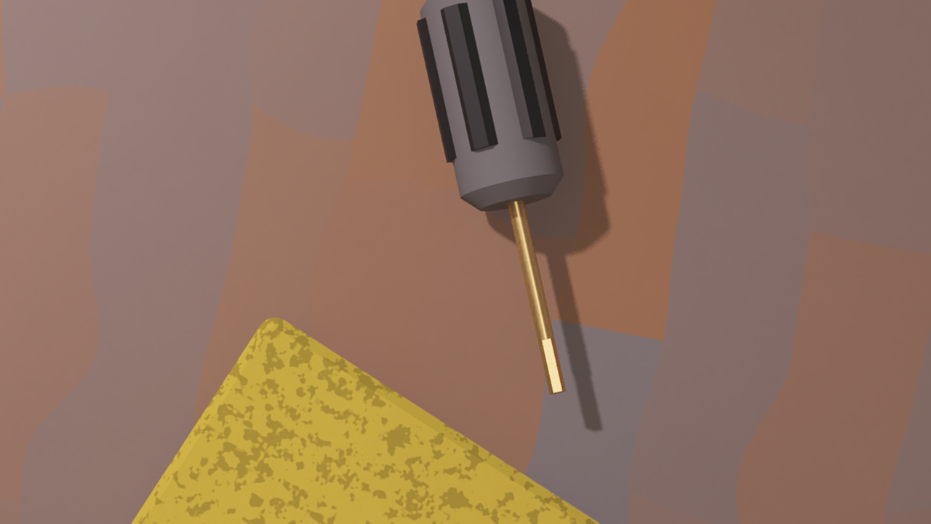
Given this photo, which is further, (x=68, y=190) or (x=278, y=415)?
(x=68, y=190)

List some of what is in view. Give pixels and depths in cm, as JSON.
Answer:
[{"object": "screwdriver", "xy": [497, 124], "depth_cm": 51.6}]

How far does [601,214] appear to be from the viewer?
53.5 centimetres

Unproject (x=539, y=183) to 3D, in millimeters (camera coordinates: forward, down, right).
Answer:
(518, -14, 14)

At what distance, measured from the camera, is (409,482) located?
49.9 centimetres

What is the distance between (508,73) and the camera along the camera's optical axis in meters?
0.518

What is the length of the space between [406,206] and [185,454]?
6.8 centimetres

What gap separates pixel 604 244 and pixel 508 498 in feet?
0.198

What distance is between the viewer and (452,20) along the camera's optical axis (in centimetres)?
51.8

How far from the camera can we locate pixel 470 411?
531mm

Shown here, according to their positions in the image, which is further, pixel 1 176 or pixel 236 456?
pixel 1 176

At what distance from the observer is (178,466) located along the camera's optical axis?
0.500m

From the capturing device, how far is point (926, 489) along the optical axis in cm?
52.8

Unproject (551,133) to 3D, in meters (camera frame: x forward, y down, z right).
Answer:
(0.522, -0.024, 0.016)

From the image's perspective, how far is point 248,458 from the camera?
19.68 inches

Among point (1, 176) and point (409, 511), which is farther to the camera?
point (1, 176)

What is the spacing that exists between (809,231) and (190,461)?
125 millimetres

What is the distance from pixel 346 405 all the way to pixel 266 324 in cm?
2.1
